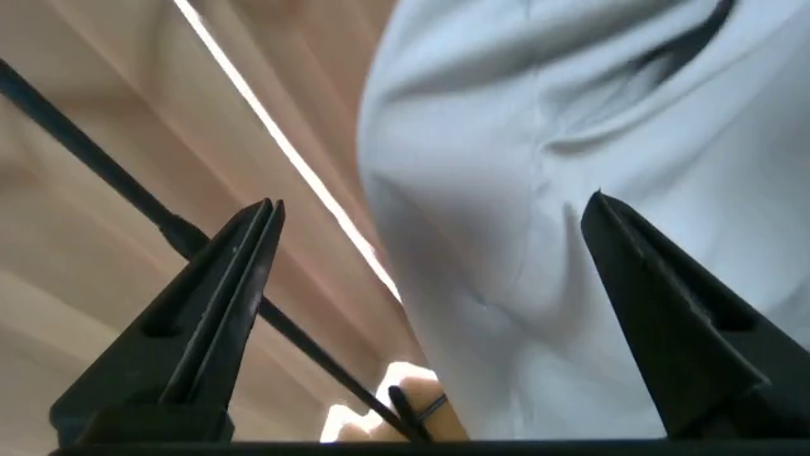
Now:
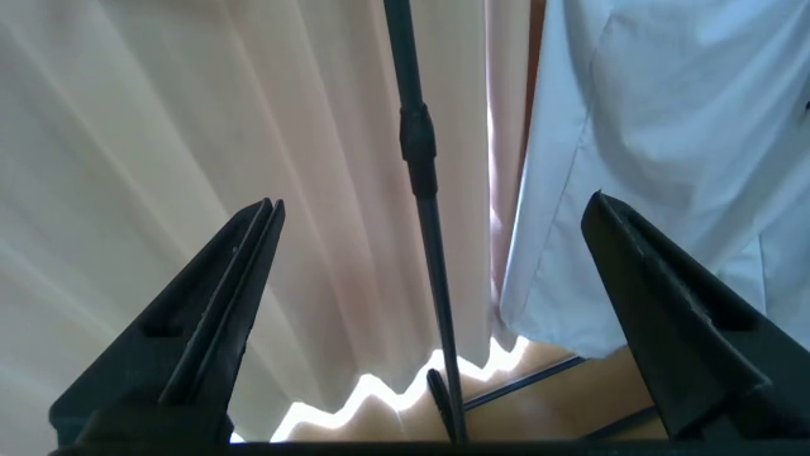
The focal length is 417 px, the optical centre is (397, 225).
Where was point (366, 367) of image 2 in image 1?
[330, 402]
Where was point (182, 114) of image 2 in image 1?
[21, 266]
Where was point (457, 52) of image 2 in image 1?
[248, 134]
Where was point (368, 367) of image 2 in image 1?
[333, 401]
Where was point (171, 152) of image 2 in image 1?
[28, 297]
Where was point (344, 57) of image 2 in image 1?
[150, 172]
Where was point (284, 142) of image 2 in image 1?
[140, 249]
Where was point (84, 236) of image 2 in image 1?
out of view
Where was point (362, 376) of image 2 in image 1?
[330, 411]
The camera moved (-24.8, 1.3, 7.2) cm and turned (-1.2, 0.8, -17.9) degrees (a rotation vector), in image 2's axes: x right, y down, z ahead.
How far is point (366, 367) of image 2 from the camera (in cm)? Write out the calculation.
Match in image 1: (330, 402)
Lens distortion: small
Corrected for the turn = (330, 402) rotated by (1.2, -0.8, 17.9) degrees = (275, 363)
Shift in x = 275 - 366 = -91 px
Pixels from centre = 275 - 397 = -122 px
Depth = (focal length * move right - pixels from centre * move ahead) / shift = (417 * (-24.8) - (-122) * 7.2) / (-91) = (-10341.6 - (-878.4)) / (-91) = -9463.2 / (-91) = 104.0 cm
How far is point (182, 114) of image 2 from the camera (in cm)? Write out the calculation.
Match in image 1: (21, 266)
Lens distortion: small
Corrected for the turn = (21, 266) rotated by (1.2, -0.8, 17.9) degrees = (17, 138)
Shift in x = 17 - 182 = -165 px
Pixels from centre = 17 - 397 = -380 px
Depth = (focal length * move right - pixels from centre * move ahead) / shift = (417 * (-24.8) - (-380) * 7.2) / (-165) = (-10341.6 - (-2736)) / (-165) = -7605.6 / (-165) = 46.1 cm
